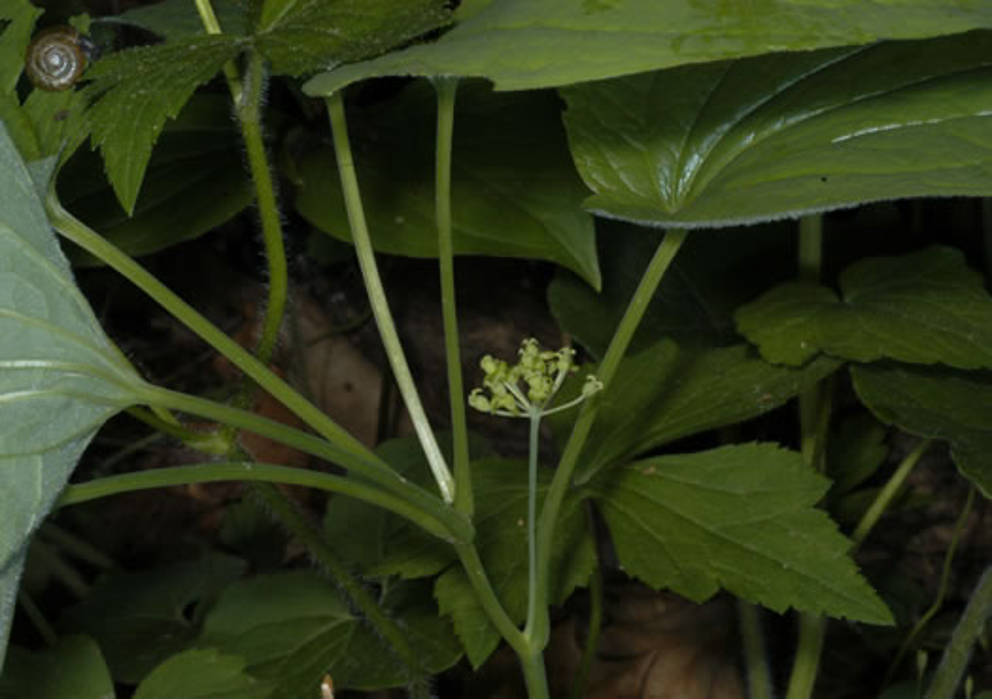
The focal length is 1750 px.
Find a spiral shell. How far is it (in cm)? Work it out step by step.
Position in the image: (55, 59)
Endpoints: (42, 87), (70, 27)
Apparent size = √((70 − 42)² + (87 − 27)²) = 66 px
Actual size ≈ 1.3 cm
Distance = focal length × actual size ÷ apparent size = 1750 × 1.3 ÷ 66 = 34.5 cm
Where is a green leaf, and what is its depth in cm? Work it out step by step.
Position in the image: (486, 182)
Endpoints: (301, 167), (584, 193)
Apparent size = √((584 − 301)² + (193 − 167)²) = 284 px
Actual size ≈ 7.5 cm
Distance = focal length × actual size ÷ apparent size = 1750 × 7.5 ÷ 284 = 46.2 cm
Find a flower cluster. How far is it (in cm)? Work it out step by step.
Position in the image: (528, 382)
Endpoints: (469, 395), (594, 376)
Apparent size = √((594 − 469)² + (395 − 376)²) = 126 px
Actual size ≈ 2.5 cm
Distance = focal length × actual size ÷ apparent size = 1750 × 2.5 ÷ 126 = 34.7 cm
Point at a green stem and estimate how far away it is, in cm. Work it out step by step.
Position in the image: (448, 297)
Endpoints: (441, 78), (463, 512)
Apparent size = √((463 − 441)² + (512 − 78)²) = 435 px
Actual size ≈ 8.6 cm
Distance = focal length × actual size ÷ apparent size = 1750 × 8.6 ÷ 435 = 34.6 cm
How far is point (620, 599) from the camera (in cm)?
53.4
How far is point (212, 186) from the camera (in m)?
0.48
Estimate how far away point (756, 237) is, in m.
0.50
